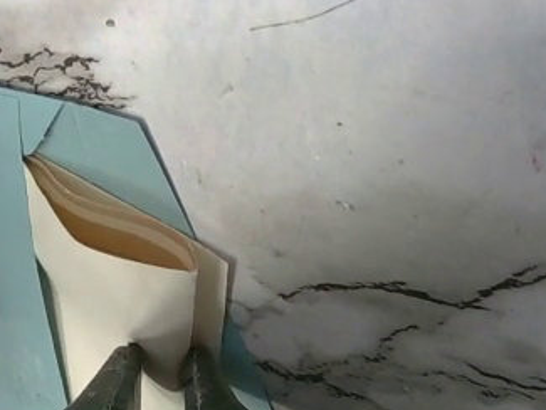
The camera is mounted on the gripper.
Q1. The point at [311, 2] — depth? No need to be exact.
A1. ~9 centimetres.

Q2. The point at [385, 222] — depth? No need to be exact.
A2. ~10 centimetres.

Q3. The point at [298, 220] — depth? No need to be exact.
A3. ~11 centimetres.

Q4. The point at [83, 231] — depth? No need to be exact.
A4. ~14 centimetres.

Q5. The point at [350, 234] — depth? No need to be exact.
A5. ~11 centimetres.

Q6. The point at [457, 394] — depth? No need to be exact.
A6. ~11 centimetres.

